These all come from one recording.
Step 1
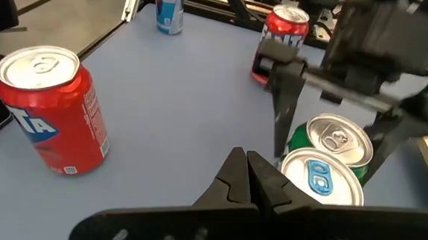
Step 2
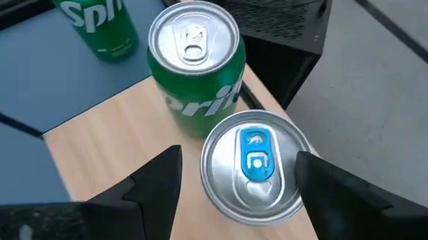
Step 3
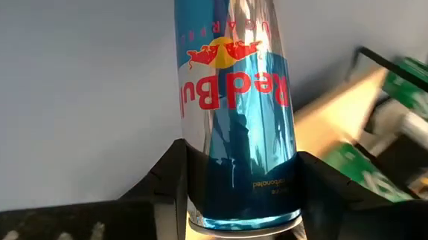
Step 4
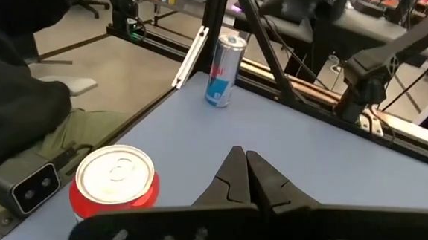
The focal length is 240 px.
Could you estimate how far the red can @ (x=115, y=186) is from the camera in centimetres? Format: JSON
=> {"answer_cm": 17.6}
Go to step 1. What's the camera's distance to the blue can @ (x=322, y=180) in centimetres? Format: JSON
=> {"answer_cm": 14.4}
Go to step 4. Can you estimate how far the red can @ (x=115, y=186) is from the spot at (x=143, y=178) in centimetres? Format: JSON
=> {"answer_cm": 2.0}
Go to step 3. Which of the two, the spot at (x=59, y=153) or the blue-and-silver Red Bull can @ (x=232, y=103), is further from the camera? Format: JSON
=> {"answer": "spot at (x=59, y=153)"}
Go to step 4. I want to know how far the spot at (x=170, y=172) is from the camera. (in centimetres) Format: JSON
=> {"answer_cm": 33.9}
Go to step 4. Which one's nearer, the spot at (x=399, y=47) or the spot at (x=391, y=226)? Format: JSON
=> {"answer": "spot at (x=391, y=226)"}
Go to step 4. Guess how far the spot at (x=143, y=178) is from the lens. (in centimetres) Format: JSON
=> {"answer_cm": 18.5}
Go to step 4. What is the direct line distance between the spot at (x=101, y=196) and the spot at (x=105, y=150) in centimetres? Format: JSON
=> {"answer_cm": 4.0}
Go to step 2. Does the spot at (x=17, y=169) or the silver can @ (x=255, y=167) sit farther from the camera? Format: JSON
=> {"answer": "spot at (x=17, y=169)"}
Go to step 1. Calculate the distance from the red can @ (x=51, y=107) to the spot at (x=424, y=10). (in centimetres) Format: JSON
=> {"answer_cm": 30.4}
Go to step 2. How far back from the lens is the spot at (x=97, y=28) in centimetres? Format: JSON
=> {"answer_cm": 26.7}
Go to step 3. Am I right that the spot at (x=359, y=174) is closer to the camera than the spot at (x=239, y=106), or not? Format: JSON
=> {"answer": false}
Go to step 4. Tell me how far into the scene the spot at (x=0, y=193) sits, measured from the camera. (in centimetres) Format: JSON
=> {"answer_cm": 23.3}
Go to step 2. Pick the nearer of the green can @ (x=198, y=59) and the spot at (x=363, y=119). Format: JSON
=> {"answer": "green can @ (x=198, y=59)"}
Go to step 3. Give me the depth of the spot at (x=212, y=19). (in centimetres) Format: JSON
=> {"answer_cm": 9.2}
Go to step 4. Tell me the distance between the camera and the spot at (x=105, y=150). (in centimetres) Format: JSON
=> {"answer_cm": 19.5}
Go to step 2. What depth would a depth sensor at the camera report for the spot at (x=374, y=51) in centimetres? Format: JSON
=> {"answer_cm": 122.7}
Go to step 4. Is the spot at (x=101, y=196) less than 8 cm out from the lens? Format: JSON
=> {"answer": false}
